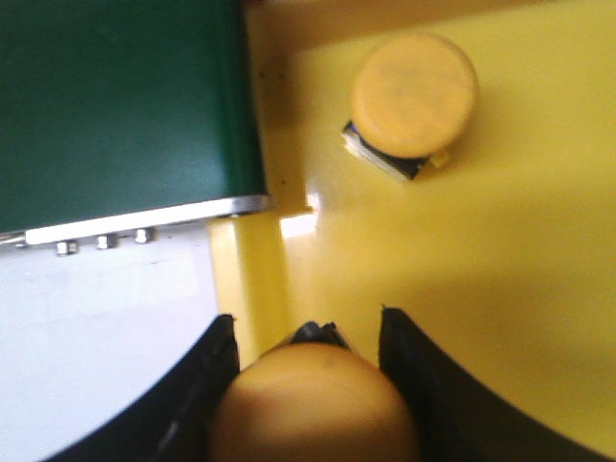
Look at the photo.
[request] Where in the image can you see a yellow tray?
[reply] [500, 290]
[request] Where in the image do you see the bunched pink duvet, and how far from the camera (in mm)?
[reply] The camera can't see the bunched pink duvet from here.
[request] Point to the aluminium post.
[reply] I can't find the aluminium post in this picture.
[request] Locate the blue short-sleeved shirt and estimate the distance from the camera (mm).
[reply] I'd need a view that shows the blue short-sleeved shirt, and this one doesn't.
